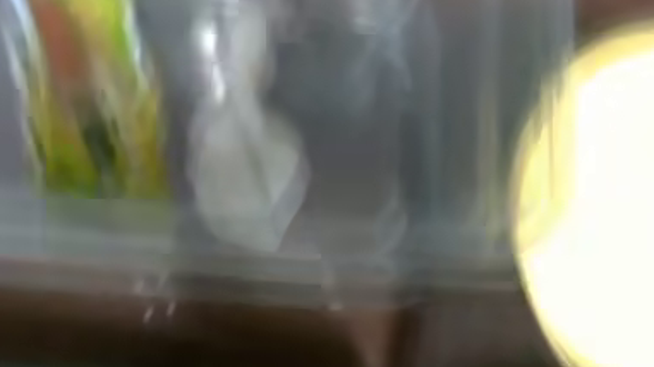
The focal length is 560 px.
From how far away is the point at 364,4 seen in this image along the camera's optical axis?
26.6cm

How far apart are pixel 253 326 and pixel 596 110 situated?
189 millimetres

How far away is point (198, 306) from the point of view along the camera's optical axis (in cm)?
22.6

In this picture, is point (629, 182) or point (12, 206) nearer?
point (12, 206)

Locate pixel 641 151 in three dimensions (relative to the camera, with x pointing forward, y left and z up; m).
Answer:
(0.271, -0.152, 0.015)

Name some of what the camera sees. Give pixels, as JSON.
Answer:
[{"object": "green-yellow wrapper", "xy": [81, 79]}]

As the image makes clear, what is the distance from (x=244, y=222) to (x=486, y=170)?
0.373 ft

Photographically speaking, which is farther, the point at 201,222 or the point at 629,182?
the point at 629,182

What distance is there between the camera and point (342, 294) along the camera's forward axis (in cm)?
23.7

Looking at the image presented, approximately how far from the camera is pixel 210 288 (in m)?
0.228

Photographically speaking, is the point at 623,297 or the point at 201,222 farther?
the point at 623,297

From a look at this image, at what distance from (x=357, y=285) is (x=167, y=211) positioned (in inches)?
3.39

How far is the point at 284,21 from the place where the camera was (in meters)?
0.258

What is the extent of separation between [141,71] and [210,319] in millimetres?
108

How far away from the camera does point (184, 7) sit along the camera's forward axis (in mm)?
252

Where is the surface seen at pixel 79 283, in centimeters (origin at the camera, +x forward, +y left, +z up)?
(21.9, 9.9, -4.0)

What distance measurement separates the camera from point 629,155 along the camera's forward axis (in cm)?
26.9

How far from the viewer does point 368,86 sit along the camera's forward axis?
10.13 inches
